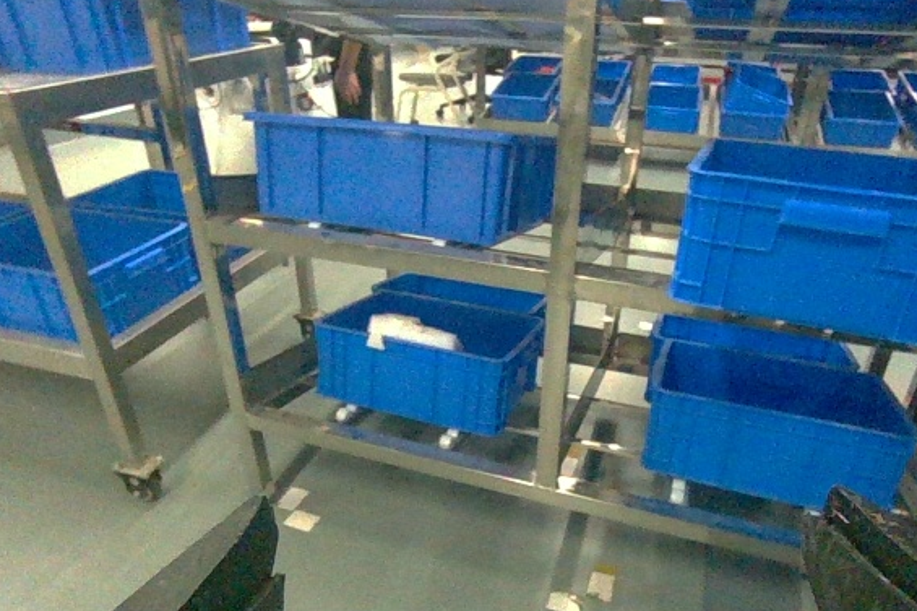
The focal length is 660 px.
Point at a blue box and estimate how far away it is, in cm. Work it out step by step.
Location: (468, 186)
Opposite edges: (393, 232), (403, 125)
Apparent size = √((403 - 393)² + (232 - 125)²) = 107 px
True size ≈ 16.6 cm
Distance = focal length · true size / apparent size = 660 · 16.6 / 107 = 102.4 cm
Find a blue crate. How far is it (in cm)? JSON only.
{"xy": [468, 389], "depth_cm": 125.6}
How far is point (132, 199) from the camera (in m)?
1.841
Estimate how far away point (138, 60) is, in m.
1.325
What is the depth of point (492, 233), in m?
1.020
